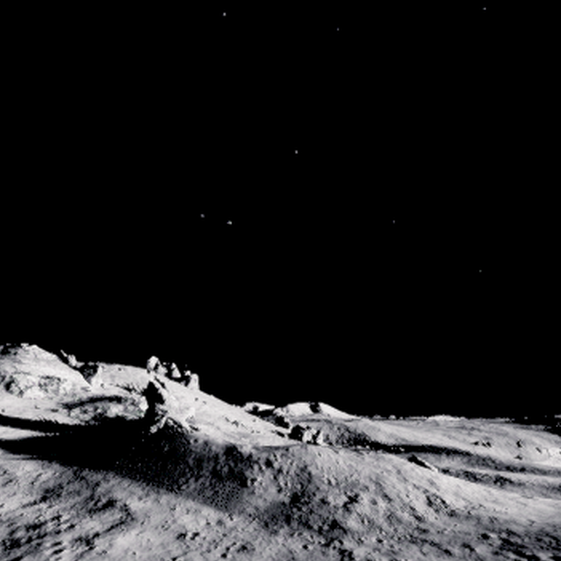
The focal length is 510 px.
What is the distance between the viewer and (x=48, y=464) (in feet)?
93.9

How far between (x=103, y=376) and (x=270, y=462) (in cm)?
4201

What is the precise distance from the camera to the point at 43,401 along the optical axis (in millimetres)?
45416

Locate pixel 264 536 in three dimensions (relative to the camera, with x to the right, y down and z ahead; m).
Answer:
(-0.60, 9.90, 18.32)

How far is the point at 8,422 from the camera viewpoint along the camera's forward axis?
122 ft

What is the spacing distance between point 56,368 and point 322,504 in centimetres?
4014

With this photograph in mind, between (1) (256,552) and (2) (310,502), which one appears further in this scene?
(2) (310,502)

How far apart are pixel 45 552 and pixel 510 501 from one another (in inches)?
939

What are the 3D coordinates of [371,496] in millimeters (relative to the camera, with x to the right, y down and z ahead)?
(4589, 11038, 24149)

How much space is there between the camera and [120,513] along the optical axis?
21.0 metres

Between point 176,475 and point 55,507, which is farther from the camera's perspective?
point 176,475

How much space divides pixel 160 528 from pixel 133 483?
22.0ft

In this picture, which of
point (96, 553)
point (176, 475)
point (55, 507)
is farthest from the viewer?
point (176, 475)

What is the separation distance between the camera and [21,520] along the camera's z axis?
19.8 metres

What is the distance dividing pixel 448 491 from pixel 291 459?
9.12m

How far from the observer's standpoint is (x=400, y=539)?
18358mm

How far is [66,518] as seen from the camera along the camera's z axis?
66.4 feet

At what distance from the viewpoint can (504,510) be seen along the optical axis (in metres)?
24.0

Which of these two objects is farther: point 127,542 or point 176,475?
point 176,475

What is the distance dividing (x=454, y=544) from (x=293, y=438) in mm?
30498

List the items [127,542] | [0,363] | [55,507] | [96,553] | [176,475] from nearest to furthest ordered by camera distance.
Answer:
[96,553]
[127,542]
[55,507]
[176,475]
[0,363]

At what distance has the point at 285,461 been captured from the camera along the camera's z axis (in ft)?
90.8

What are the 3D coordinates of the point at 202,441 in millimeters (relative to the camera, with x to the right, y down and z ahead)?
(-4738, 10170, 30346)
